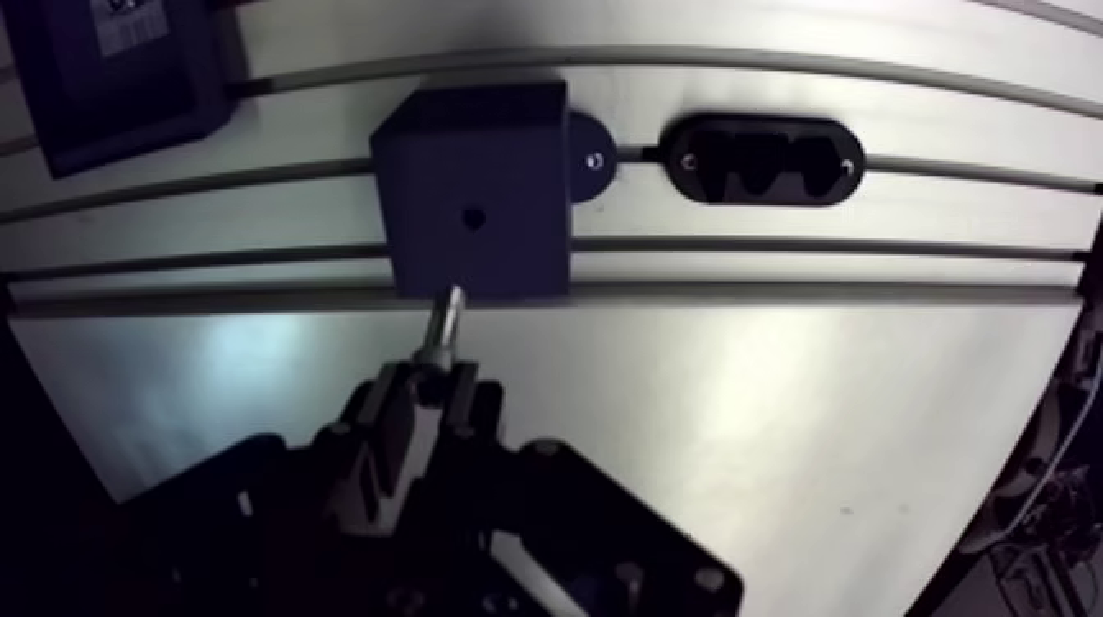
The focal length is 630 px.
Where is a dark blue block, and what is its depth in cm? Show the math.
Location: (468, 146)
Edge pixels: (380, 195), (568, 189)
Size in pixels = √((568 − 380)² + (195 − 189)²) = 188 px
Actual size ≈ 7.4 cm
Depth = focal length × actual size / size in pixels = 630 × 7.4 / 188 = 24.8 cm
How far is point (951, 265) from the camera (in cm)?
32.0
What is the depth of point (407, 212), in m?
0.245
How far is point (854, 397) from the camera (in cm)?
36.8
